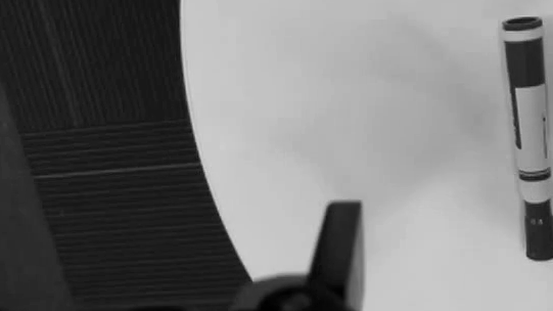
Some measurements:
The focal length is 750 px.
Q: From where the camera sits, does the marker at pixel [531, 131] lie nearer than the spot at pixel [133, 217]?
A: yes
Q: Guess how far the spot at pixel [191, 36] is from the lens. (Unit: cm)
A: roughly 41.1cm
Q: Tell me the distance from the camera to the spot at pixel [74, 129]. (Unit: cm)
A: roughly 134.4cm
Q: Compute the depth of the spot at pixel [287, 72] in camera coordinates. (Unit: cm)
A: roughly 40.3cm
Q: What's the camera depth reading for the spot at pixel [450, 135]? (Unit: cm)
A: roughly 39.1cm
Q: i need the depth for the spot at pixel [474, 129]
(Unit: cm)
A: roughly 38.6cm
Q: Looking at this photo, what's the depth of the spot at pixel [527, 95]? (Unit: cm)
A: roughly 34.4cm
